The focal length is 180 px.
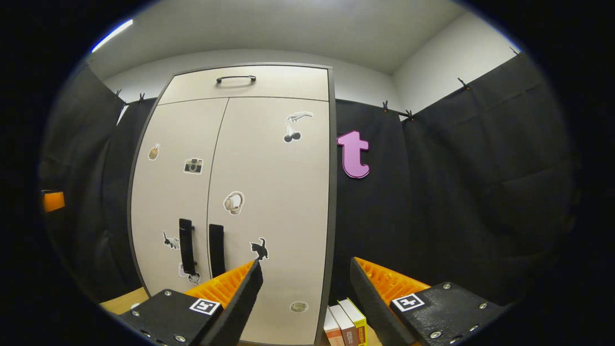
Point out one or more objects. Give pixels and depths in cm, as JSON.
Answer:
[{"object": "black handle", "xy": [235, 78], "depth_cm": 42.6}, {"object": "beige shoe cabinet", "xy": [258, 197], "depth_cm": 35.0}]

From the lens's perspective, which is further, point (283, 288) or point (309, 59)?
point (309, 59)

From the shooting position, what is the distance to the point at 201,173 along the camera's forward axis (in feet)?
1.144

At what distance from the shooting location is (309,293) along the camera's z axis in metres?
0.309

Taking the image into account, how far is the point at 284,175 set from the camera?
36.8cm

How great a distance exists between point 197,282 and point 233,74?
64.4cm

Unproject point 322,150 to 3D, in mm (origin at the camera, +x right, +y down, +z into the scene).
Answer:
(33, -56, 392)

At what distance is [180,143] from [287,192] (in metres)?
0.307

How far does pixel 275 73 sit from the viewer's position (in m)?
0.445

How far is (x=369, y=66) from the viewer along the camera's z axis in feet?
5.652

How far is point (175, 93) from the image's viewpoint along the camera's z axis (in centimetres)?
40.2

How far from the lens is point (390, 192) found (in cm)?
98.6

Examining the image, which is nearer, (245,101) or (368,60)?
(245,101)

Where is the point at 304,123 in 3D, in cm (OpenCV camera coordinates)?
(-0.5, -13.2, 40.5)

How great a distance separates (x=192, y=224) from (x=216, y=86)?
42.3 cm

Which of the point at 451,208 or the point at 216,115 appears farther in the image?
the point at 451,208

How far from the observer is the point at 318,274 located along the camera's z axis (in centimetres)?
32.4

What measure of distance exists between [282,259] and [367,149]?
954mm
